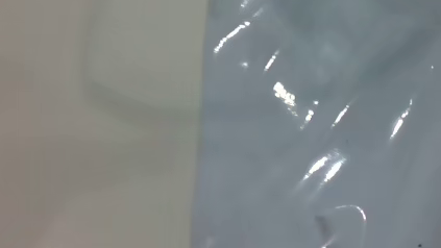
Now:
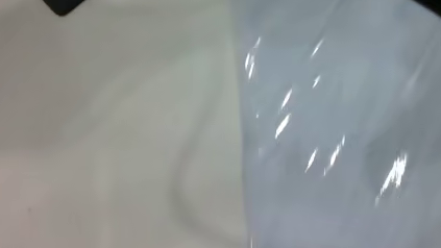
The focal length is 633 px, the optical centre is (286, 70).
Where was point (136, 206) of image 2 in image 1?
[24, 159]
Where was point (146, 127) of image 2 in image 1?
[41, 70]
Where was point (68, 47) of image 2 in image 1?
out of view
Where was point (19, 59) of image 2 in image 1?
out of view
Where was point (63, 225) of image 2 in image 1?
out of view
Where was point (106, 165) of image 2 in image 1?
out of view
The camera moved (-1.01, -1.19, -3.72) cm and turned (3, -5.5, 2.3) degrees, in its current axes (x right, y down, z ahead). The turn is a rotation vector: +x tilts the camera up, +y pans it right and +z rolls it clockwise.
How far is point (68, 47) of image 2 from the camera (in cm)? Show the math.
In image 1: out of view, so can't triangulate
Estimated depth ~ 42.0 cm
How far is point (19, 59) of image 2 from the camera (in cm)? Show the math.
In image 1: out of view, so can't triangulate
Estimated depth ~ 43.7 cm
